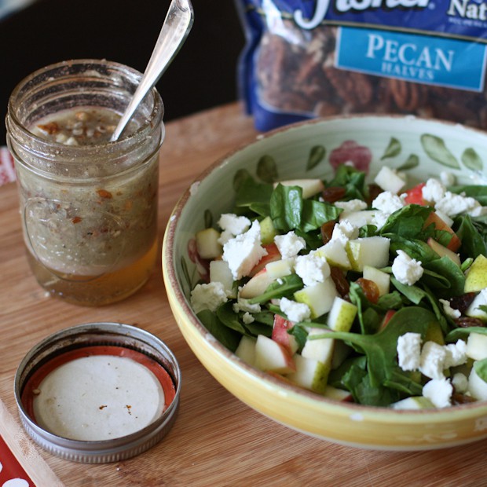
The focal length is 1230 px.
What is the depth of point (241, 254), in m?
0.566
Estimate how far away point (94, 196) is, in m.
0.588
